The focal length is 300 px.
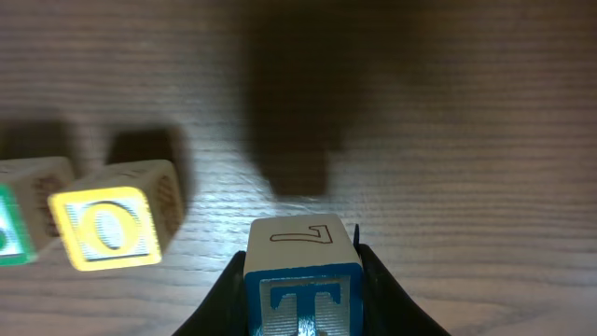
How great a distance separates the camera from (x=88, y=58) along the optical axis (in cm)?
11.1

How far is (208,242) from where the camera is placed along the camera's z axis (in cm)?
13.5

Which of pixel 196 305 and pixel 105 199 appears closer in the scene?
pixel 105 199

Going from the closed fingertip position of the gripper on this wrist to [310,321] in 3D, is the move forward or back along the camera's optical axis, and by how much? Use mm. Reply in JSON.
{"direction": "back", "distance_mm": 18}

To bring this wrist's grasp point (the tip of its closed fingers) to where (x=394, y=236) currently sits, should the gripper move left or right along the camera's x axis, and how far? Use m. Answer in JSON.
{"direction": "right", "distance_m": 0.045}

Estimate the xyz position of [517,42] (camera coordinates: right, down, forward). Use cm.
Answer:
(8.6, -4.8, 11.6)

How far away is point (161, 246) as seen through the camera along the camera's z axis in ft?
0.343

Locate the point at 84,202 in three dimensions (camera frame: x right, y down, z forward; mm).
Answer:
(-67, 11, 95)

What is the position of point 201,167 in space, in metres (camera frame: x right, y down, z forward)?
(-0.039, 0.000, 0.125)

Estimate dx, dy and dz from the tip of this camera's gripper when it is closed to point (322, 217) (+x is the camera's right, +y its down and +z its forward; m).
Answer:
(0.009, -0.017, 0.008)

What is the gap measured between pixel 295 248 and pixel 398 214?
6.9 centimetres

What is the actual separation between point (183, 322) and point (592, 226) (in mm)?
200

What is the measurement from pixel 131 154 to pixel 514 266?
182mm

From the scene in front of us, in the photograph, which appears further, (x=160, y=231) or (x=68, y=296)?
(x=68, y=296)

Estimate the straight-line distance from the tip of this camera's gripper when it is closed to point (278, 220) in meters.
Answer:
0.019

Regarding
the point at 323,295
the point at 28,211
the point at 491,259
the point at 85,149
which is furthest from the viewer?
the point at 491,259

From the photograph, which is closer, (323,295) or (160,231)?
(323,295)

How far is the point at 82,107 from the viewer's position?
0.382 ft

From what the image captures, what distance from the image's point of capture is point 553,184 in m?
0.134

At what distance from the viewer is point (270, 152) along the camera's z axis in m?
0.125

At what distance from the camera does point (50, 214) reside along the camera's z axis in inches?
4.26

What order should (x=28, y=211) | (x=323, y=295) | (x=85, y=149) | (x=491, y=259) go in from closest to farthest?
(x=323, y=295) < (x=28, y=211) < (x=85, y=149) < (x=491, y=259)

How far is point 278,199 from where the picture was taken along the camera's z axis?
13.1 centimetres

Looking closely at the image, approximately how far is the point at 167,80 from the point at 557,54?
0.152 metres

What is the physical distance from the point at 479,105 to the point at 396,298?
9.4cm

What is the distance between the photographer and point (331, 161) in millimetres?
127

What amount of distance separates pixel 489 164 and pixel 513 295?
0.073 meters
